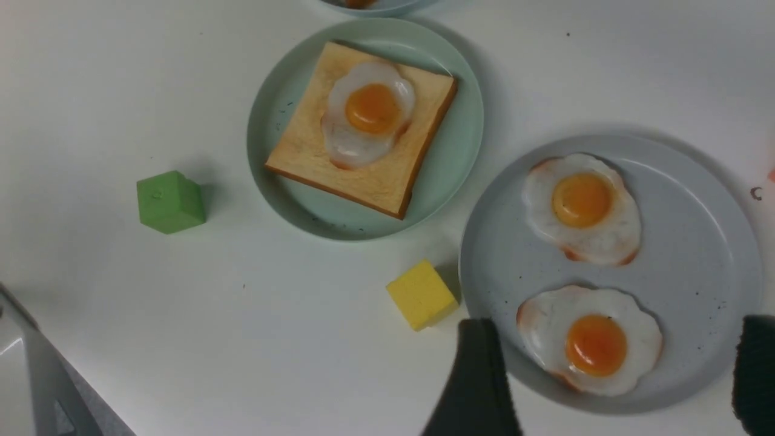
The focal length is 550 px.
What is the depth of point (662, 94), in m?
0.405
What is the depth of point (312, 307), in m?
0.414
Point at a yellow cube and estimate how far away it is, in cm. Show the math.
Location: (421, 294)
Edges: (405, 272), (438, 320)
Apparent size = sqrt((438 - 405)**2 + (320 - 272)**2) = 58 px
True size ~ 3.9 cm
Depth = focal length * true size / apparent size = 550 * 3.9 / 58 = 37.0 cm
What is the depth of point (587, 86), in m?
0.418
